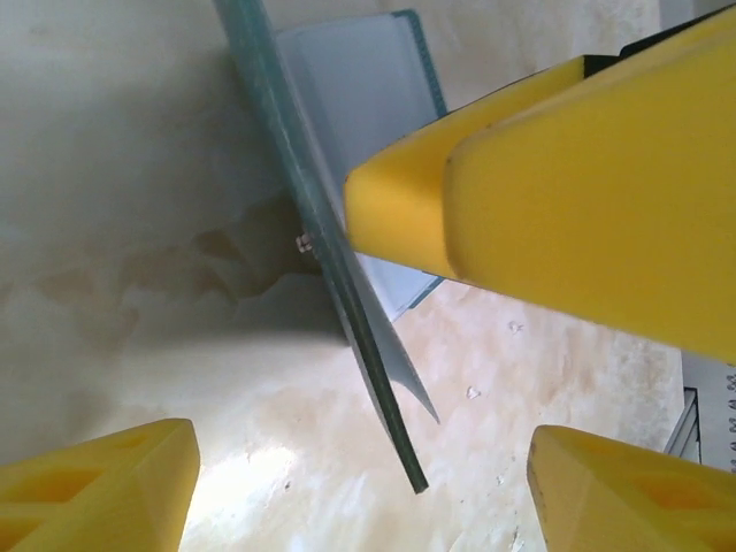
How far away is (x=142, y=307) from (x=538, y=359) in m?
0.23

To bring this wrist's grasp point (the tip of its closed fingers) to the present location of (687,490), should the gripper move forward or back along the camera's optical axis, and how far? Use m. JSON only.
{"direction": "back", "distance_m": 0.025}

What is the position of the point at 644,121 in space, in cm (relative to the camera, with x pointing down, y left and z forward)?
(-1.3, -2.4, 3.7)

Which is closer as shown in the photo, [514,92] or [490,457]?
[514,92]

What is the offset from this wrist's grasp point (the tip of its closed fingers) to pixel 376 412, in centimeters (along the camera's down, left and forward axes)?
(1.4, -0.5, 7.1)

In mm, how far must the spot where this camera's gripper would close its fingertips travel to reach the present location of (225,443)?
48

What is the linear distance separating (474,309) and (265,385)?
0.12 m

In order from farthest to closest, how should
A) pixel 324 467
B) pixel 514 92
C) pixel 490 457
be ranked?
pixel 490 457 > pixel 324 467 > pixel 514 92

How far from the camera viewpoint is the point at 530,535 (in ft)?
0.82

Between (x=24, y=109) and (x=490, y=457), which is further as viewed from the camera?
(x=490, y=457)

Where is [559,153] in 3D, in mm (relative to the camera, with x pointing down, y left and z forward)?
(-12, -18, 41)

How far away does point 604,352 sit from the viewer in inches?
13.80

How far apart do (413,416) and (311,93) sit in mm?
126

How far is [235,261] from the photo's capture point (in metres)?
0.13

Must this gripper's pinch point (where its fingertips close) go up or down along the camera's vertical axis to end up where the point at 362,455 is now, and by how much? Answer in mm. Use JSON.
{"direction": "down", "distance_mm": 28}

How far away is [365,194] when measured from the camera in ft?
0.27

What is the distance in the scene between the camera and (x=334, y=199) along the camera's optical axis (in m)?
0.15

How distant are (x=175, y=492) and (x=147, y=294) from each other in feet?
0.15

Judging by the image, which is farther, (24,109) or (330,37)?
(330,37)

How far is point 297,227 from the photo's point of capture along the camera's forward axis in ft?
0.47

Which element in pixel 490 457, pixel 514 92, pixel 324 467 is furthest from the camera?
pixel 490 457

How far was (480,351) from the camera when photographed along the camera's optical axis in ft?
0.71

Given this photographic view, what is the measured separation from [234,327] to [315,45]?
0.10m

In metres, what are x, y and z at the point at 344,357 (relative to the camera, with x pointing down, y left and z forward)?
(0.026, 0.005, 0.155)

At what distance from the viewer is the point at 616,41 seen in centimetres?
39.8

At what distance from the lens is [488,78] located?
230mm

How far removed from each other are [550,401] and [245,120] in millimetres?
240
